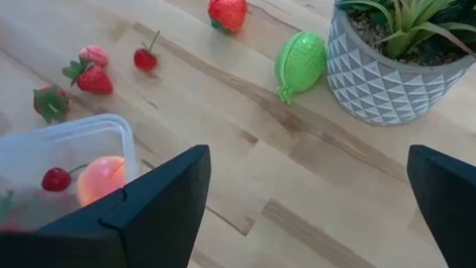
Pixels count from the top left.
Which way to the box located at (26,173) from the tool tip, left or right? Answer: Left.
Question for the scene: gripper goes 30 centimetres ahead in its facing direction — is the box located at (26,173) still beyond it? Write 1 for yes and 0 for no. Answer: 0
